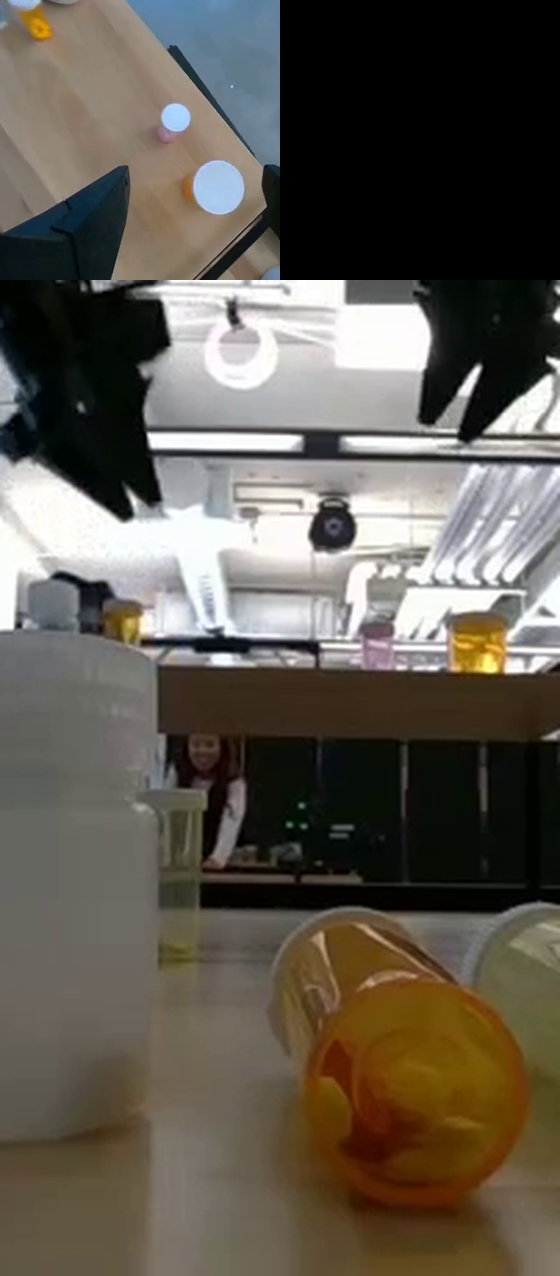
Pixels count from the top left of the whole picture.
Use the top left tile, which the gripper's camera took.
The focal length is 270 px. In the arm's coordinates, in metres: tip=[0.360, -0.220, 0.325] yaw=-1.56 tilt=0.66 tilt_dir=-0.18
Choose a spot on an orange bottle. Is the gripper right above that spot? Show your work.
Orange bottle: at (215, 186)
Where the gripper would land: (159, 197)
Offset right in the picture ≈ 0.042 m
Offset up in the picture ≈ 0.007 m
Picture right, in the arm's axes = (cos(yaw), sin(yaw)) = (cos(-1.56), sin(-1.56)) = (0.011, -1.000)
Picture up, in the arm's axes = (-sin(yaw), cos(yaw)) = (1.000, 0.011)
Move = offset right * picture right + offset up * picture up = 0.042 * (0.011, -1.000) + 0.007 * (1.000, 0.011) = (0.007, -0.042) m
Goal = tip + move = (0.360, -0.220) + (0.007, -0.042) = (0.367, -0.262) m
Distance to move = sqrt(0.007^2 + (-0.042)^2) = 0.043 m
Lined up (within 0.02 m)? 0.043 >= 0.02, so no
